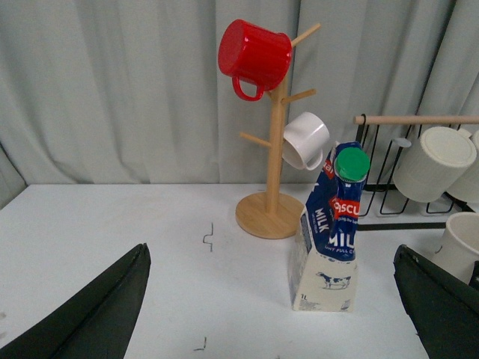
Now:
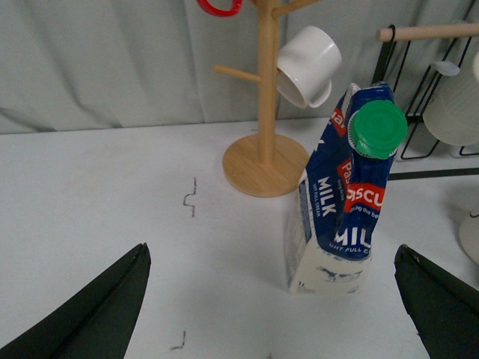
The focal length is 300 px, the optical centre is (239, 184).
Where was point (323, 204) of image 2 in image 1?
[319, 225]
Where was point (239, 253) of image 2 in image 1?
[250, 279]
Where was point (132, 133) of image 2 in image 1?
[159, 188]
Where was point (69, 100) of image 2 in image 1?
[114, 158]
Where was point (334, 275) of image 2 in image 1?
[329, 280]
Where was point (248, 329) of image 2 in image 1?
[260, 337]
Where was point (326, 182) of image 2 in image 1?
[321, 211]
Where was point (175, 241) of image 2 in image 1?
[196, 269]
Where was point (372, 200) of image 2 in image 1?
[352, 211]
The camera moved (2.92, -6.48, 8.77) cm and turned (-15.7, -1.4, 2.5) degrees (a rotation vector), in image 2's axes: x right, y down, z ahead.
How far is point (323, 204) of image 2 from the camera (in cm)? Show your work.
In image 1: (319, 225)
Lens distortion: small
Without the rotation = (319, 225) rotated by (15.7, 1.4, -2.5) degrees = (327, 139)
Disparity in y = 139 − 204 = -65 px
Pixels from centre = 139 − 184 = -45 px
Depth = (focal length × move down − pixels from centre × move ahead) / disparity = (300 × (-6.48) − (-45) × 8.77) / (-65) = (-1944 − (-394.65)) / (-65) = -1549.35 / (-65) = 23.8 cm
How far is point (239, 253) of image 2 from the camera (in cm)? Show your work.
In image 1: (250, 279)
Lens distortion: small
Without the rotation = (250, 279) rotated by (15.7, 1.4, -2.5) degrees = (259, 193)
Disparity in y = 193 − 253 = -60 px
Pixels from centre = 193 − 184 = 9 px
Depth = (focal length × move down − pixels from centre × move ahead) / disparity = (300 × (-6.48) − 9 × 8.77) / (-60) = (-1944 − 78.93) / (-60) = -2022.93 / (-60) = 33.7 cm
